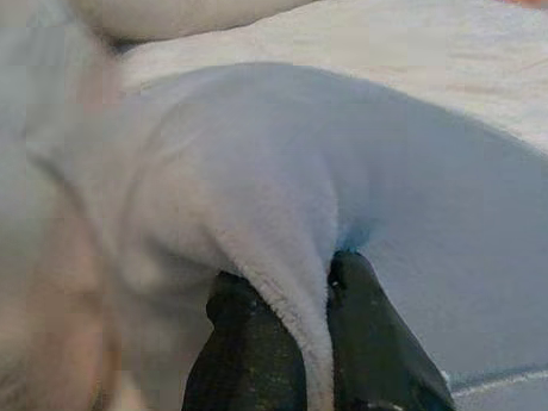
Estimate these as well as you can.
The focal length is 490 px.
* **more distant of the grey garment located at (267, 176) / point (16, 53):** point (16, 53)
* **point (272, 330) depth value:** 67 mm
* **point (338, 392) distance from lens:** 61 mm
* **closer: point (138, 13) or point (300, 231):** point (300, 231)
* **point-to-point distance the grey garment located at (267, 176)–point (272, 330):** 29 mm
